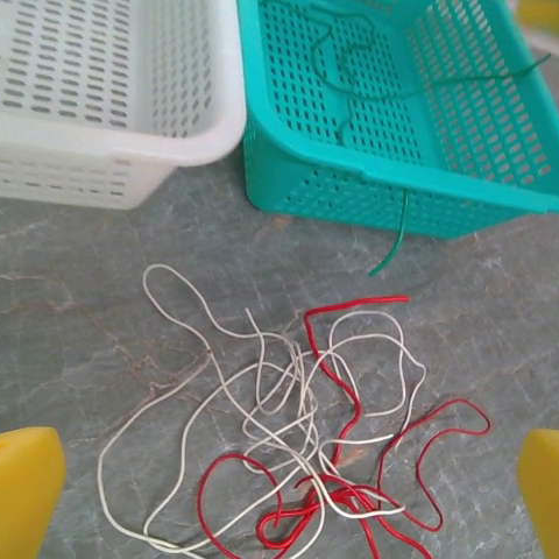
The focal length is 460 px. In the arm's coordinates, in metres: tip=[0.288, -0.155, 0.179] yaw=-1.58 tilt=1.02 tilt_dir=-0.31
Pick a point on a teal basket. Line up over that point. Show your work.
Teal basket: at (400, 111)
Where the gripper would land: (152, 499)
Offset right in the image ≈ 0.194 m
Offset up in the image ≈ 0.351 m
Image right, in the arm's axes = (cos(yaw), sin(yaw)) = (cos(-1.58), sin(-1.58)) = (-0.009, -1.000)
Image up, in the arm's axes = (-sin(yaw), cos(yaw)) = (1.000, -0.009)
Move = offset right * image right + offset up * image up = 0.194 * (-0.009, -1.000) + 0.351 * (1.000, -0.009) = (0.349, -0.197) m
New position = tip + move = (0.288, -0.155) + (0.349, -0.197) = (0.637, -0.352) m
Length of the move = sqrt(0.349^2 + (-0.197)^2) = 0.401 m
Already lined up (within 0.02 m)? 0.401 >= 0.02, so no
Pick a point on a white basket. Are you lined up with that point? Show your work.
White basket: at (65, 101)
Where the gripper would land: (152, 499)
Offset right in the image ≈ -0.089 m
Offset up in the image ≈ 0.237 m
Image right, in the arm's axes = (cos(yaw), sin(yaw)) = (cos(-1.58), sin(-1.58)) = (-0.009, -1.000)
Image up, in the arm's axes = (-sin(yaw), cos(yaw)) = (1.000, -0.009)
Move = offset right * image right + offset up * image up = -0.089 * (-0.009, -1.000) + 0.237 * (1.000, -0.009) = (0.238, 0.087) m
New position = tip + move = (0.288, -0.155) + (0.238, 0.087) = (0.526, -0.068) m
Length of the move = sqrt(0.238^2 + 0.087^2) = 0.253 m
Lined up (within 0.02 m)? 0.253 >= 0.02, so no
